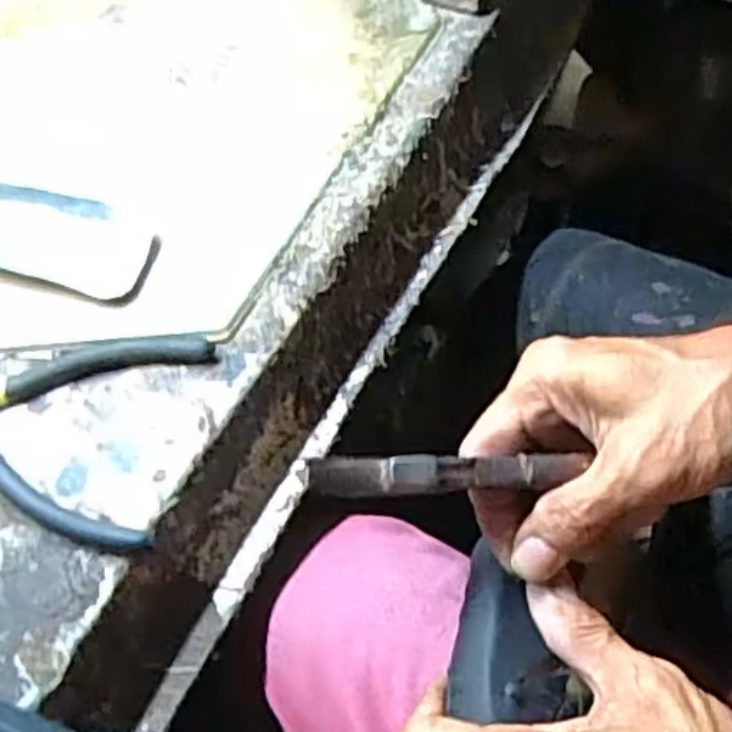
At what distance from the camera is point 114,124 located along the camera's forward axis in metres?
0.517

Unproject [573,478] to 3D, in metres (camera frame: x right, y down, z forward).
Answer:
(0.082, 0.045, 0.337)

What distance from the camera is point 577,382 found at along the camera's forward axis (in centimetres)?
33.1

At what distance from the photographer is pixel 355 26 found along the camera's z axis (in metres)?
0.540

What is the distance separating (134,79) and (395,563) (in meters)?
0.314

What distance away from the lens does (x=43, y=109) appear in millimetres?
527

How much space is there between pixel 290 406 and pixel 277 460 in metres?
0.029

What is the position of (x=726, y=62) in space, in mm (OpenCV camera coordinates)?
(374, -310, 888)

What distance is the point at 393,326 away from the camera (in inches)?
19.47

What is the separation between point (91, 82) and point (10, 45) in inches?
2.62

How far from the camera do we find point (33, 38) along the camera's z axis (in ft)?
1.847

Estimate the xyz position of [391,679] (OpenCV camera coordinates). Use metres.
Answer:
(0.013, 0.145, 0.401)

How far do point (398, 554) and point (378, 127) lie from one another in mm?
237

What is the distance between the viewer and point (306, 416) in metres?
0.471

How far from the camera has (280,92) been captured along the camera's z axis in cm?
52.1

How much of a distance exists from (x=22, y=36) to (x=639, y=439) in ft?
1.495

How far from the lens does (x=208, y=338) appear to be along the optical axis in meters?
0.445
